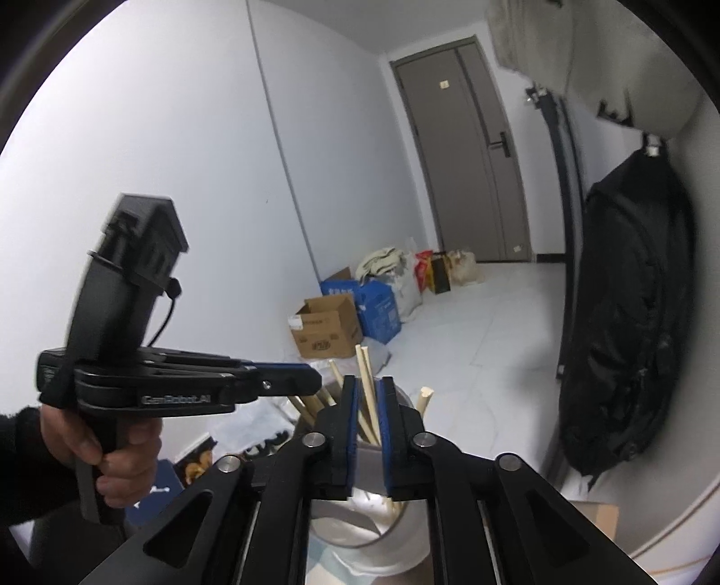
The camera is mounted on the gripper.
[request] am i right that the point at <256, 91> is further from camera than the point at <405, 177>
(yes/no)
[reply] no
[request] am i right that the point at <220, 350> is further from camera than the point at <456, 215>
(yes/no)
[reply] no
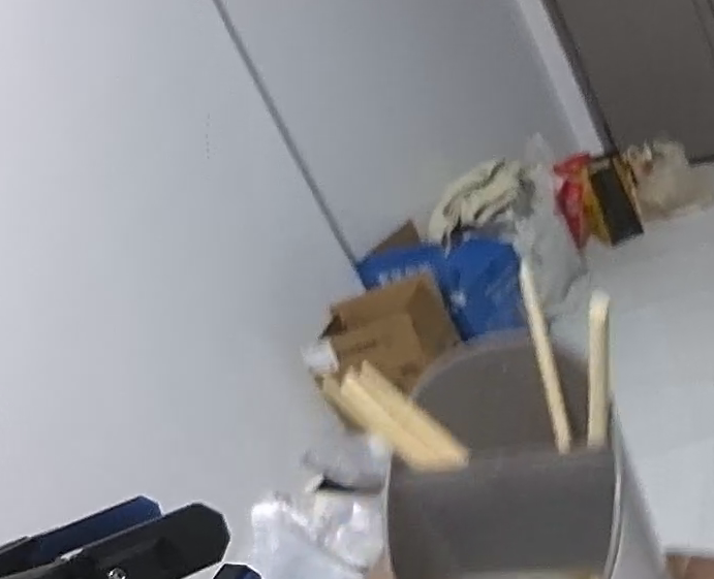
[request] am i right that the point at <119, 141> is further from camera than the point at <552, 407>
(yes/no)
[reply] yes
[request] am i right that the point at <411, 256> is further from camera than the point at <687, 136>
(yes/no)
[reply] no
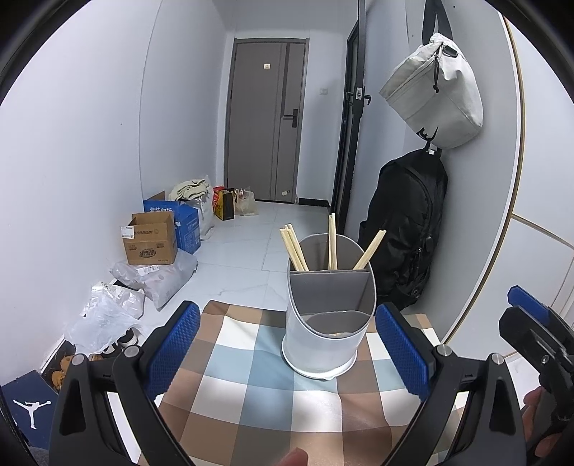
[request] am i right that the point at <310, 113> is further from camera than the point at <156, 154>
(yes/no)
[reply] yes
[request] am i right that the point at <325, 252> is further from camera than the point at <262, 230>
(yes/no)
[reply] no
